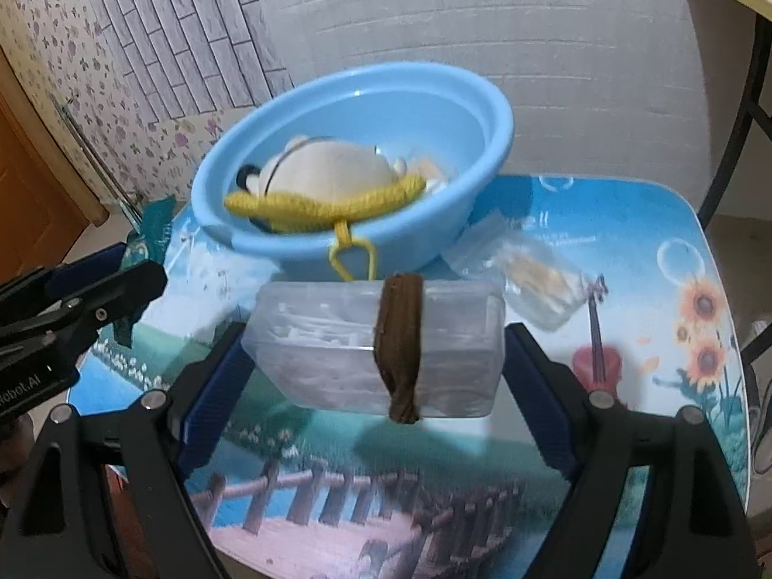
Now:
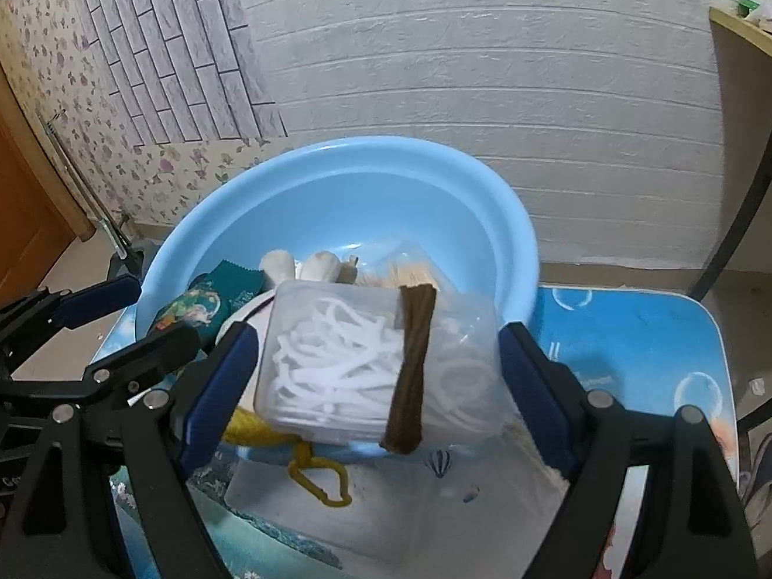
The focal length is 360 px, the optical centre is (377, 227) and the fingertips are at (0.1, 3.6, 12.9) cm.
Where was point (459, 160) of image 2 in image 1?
[452, 72]
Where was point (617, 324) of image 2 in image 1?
[598, 203]
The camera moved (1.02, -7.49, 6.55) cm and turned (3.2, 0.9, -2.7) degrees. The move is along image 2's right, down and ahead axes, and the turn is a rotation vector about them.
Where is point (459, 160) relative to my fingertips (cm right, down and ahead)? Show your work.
Match in image 1: (452, 72)
Lens distortion: too large to triangulate
Depth: about 24.8 cm
Right of the camera: about 5.8 cm
Down from the camera: about -4.7 cm
From the fingertips = (right, down, depth) - fingertips = (5.8, -4.7, 24.8) - (0.1, 3.6, 12.9) = (5.7, -8.3, 11.9) cm
Between the fingers? no
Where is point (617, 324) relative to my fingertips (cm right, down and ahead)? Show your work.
Match in image 1: (598, 203)
Lens distortion: too large to triangulate
Depth: about 22.3 cm
Right of the camera: about 18.2 cm
Down from the camera: about 7.4 cm
From the fingertips = (right, down, depth) - fingertips = (18.2, 7.4, 22.3) - (0.1, 3.6, 12.9) = (18.1, 3.8, 9.4) cm
Between the fingers? no
